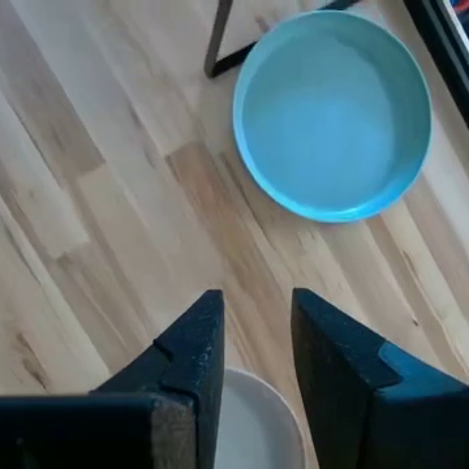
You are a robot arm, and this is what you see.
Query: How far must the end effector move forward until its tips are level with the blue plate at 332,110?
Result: 31.0 cm
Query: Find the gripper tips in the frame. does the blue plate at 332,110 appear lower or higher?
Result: Higher
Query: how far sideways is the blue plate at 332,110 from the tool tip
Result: Right: 9.2 cm
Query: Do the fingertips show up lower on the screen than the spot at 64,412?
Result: No
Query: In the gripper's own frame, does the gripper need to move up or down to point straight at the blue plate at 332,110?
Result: Up
